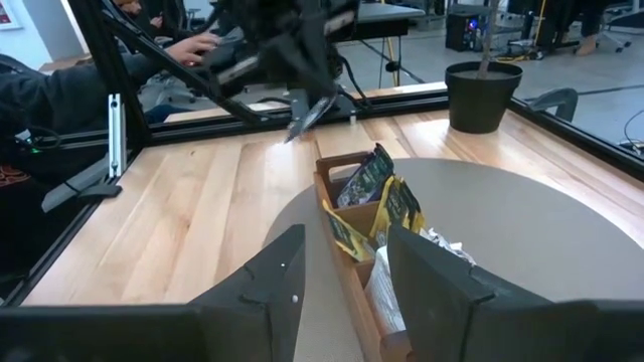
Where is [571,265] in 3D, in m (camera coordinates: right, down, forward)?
(0.242, 0.080, 0.311)

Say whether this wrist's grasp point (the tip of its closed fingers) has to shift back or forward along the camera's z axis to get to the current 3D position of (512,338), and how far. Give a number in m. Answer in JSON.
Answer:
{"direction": "back", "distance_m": 0.059}

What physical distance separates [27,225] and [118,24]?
2.677 ft

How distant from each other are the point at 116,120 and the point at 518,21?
5.161m

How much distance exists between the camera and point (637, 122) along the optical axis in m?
2.318

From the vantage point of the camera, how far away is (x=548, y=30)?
3.810 metres

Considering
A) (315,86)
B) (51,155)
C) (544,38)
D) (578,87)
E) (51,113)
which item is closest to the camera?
(315,86)

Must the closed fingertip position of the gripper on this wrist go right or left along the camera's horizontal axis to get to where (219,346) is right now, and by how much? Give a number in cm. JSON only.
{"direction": "left", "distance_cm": 2.2}

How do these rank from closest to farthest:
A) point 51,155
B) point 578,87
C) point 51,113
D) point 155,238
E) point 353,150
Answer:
point 155,238 < point 353,150 < point 51,155 < point 51,113 < point 578,87

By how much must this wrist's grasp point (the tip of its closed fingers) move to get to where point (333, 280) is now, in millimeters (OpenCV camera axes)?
(3, 77, 212)

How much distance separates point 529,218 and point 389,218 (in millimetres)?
189

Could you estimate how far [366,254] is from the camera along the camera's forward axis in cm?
28.9

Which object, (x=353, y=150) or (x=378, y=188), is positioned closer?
(x=378, y=188)

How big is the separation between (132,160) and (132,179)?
78 millimetres

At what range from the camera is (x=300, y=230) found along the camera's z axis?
0.100 meters

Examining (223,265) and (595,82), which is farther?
(595,82)

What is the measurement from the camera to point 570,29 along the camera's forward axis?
12.905 feet

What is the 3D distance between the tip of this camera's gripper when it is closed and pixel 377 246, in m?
0.221

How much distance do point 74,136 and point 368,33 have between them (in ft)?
2.609

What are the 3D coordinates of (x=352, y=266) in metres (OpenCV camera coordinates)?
(0.027, 0.068, 0.266)

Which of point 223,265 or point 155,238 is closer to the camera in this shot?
point 223,265

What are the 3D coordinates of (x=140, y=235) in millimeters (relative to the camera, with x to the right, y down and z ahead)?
(-224, 66, 407)

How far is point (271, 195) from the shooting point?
1.505ft

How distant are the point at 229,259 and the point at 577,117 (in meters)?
3.035

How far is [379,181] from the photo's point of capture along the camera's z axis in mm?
346

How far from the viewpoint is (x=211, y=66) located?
312mm

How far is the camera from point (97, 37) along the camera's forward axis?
527 mm
